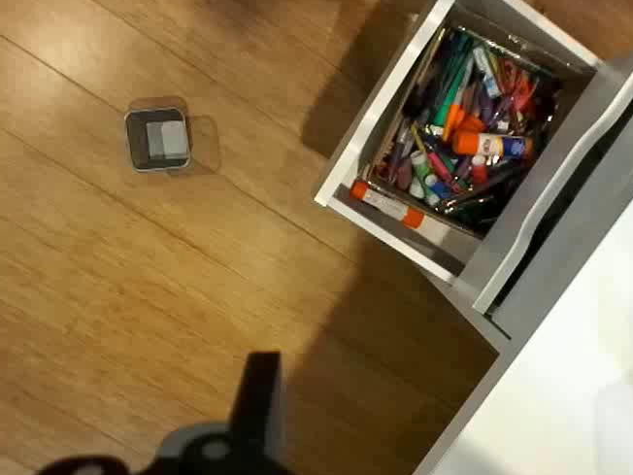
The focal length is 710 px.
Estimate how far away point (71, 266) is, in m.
1.301
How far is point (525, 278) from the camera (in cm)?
74.9
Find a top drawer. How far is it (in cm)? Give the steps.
Pixel: (470, 261)
Endpoints: (396, 250), (550, 22)
Size in pixels = √((550 - 396)² + (250 - 22)²) = 275 px
True size ≈ 31.8 cm
Distance = focal length × true size / size in pixels = 710 × 31.8 / 275 = 82.1 cm
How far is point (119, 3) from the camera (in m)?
1.198
